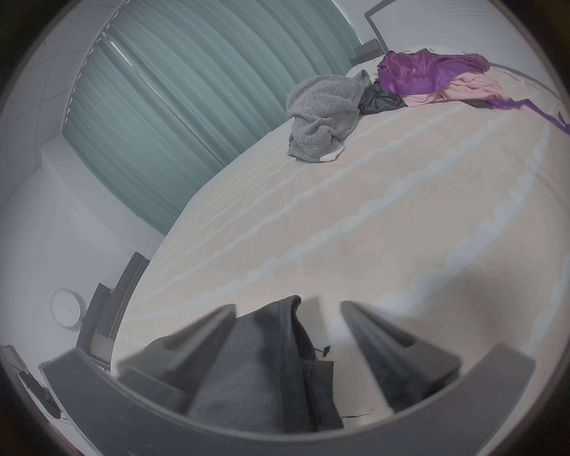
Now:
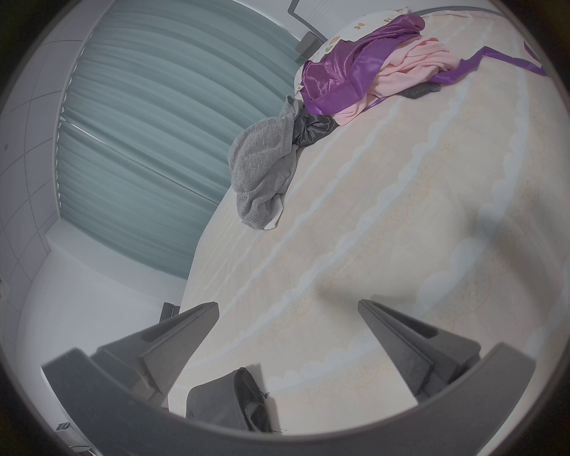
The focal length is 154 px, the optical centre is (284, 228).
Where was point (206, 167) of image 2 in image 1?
[226, 126]
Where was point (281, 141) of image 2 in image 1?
[351, 98]
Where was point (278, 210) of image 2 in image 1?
[339, 147]
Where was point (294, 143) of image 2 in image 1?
[358, 107]
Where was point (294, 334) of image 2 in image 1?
[390, 242]
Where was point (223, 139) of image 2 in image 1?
[254, 104]
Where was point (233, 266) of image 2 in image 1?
[255, 199]
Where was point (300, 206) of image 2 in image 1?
[372, 145]
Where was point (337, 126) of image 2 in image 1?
[405, 105]
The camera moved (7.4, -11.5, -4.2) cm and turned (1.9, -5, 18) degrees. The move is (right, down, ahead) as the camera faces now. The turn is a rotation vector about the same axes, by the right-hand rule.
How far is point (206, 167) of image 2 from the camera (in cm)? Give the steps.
Match in image 1: (226, 126)
Lens distortion: too large to triangulate
Depth ≈ 131.4 cm
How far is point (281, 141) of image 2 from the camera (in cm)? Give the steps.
Match in image 1: (351, 98)
Lens distortion: too large to triangulate
Depth ≈ 27.9 cm
